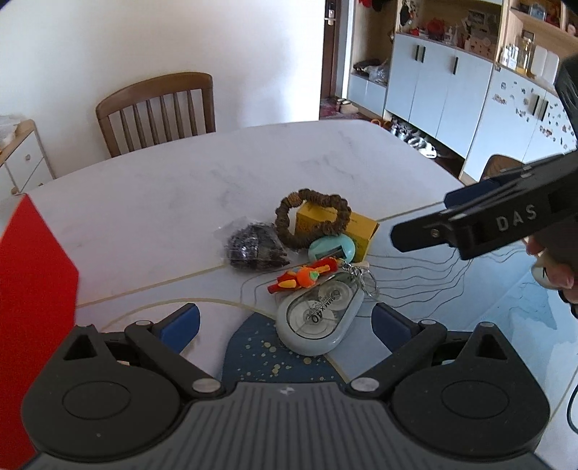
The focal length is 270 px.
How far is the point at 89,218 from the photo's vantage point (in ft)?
0.927

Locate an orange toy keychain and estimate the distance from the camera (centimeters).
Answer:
[303,276], 19.8 centimeters

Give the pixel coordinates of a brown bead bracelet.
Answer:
[310, 217]

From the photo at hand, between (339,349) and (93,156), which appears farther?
(93,156)

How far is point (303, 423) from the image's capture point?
4.5cm

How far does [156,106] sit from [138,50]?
0.252 metres

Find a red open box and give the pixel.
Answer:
(32, 289)

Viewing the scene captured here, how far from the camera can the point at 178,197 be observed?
0.309 m

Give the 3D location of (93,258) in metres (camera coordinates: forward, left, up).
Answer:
(0.239, 0.210, -0.019)

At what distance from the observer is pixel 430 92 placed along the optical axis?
1694 mm

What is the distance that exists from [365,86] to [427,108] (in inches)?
33.14

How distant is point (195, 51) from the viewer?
0.808m

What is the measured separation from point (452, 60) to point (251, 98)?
1.559 m

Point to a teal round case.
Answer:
(332, 249)

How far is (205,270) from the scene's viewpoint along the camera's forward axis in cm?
23.5

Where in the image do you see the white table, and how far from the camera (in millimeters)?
(173,202), 302 millimeters

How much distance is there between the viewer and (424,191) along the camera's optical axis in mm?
329

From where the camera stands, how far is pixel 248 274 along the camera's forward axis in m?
0.233

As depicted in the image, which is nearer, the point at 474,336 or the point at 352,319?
the point at 474,336

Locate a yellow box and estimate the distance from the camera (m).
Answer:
(362, 230), 0.229 m

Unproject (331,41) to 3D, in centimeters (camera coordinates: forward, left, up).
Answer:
(232.8, -49.1, 216.1)

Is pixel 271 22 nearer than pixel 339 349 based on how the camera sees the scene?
No

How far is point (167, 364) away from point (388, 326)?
9.3cm
